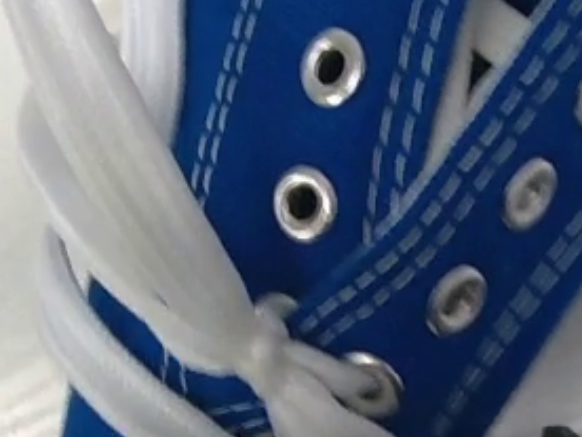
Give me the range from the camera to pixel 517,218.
~0.104 meters

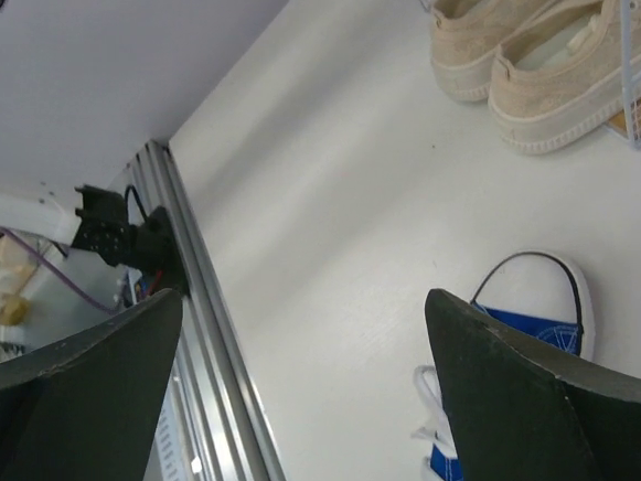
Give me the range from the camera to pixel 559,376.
~0.078 meters

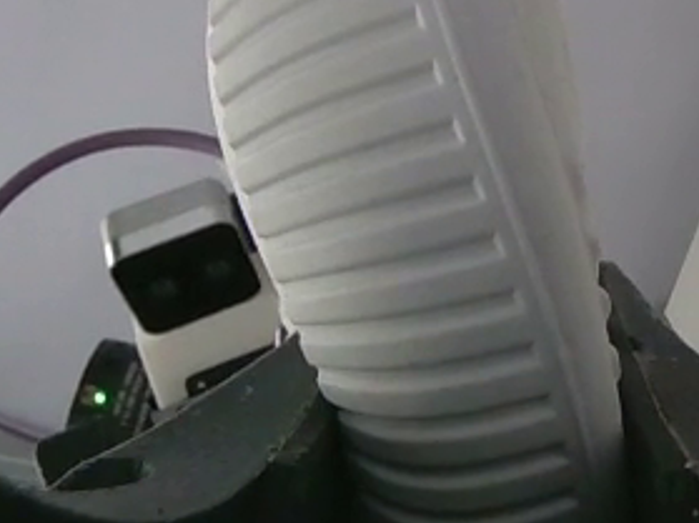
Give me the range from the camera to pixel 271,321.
~0.349 meters

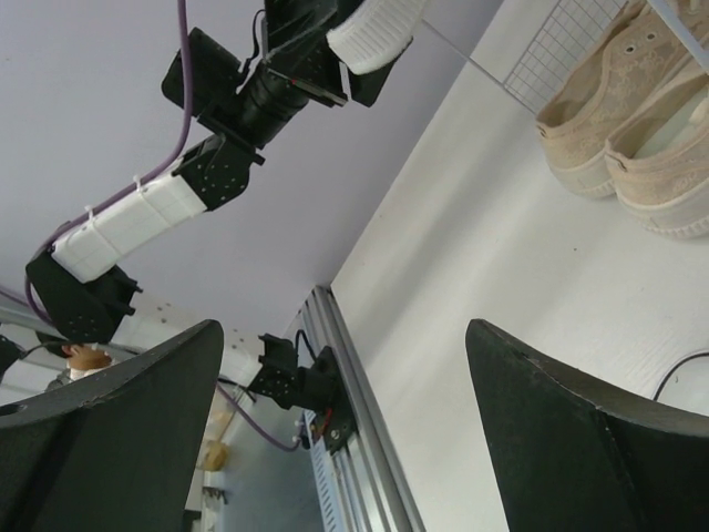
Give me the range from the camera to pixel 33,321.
~0.829 meters

